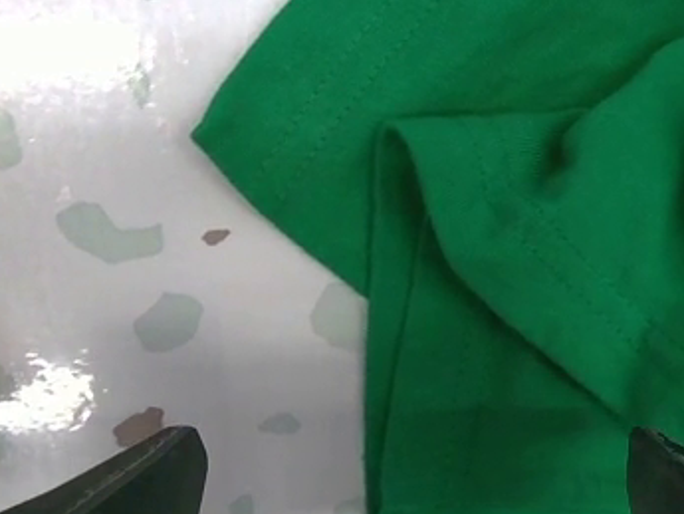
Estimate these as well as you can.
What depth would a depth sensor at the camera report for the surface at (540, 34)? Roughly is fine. 155 millimetres.
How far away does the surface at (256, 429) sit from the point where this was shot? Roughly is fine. 167 millimetres.
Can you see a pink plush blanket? No.
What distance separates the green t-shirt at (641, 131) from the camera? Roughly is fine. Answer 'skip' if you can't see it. 146 millimetres.
